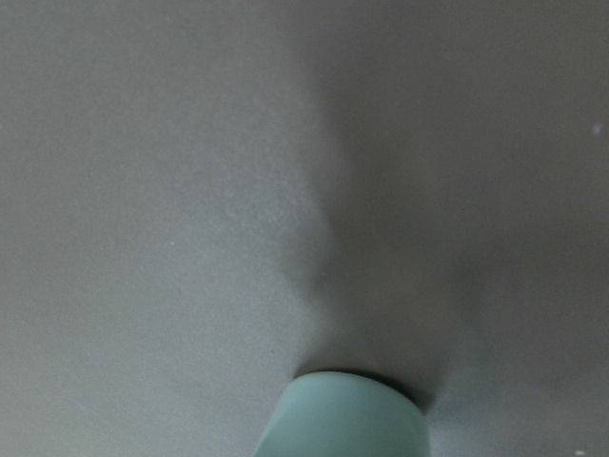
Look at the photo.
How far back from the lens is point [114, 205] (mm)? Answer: 136 mm, roughly.
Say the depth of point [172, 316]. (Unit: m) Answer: 0.172 m, roughly.
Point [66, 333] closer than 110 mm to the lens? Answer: No.
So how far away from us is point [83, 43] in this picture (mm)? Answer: That's 100 mm.
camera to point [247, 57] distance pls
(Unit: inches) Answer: That's 3.6 in.
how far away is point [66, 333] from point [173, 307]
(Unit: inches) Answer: About 3.3 in, straight-line.
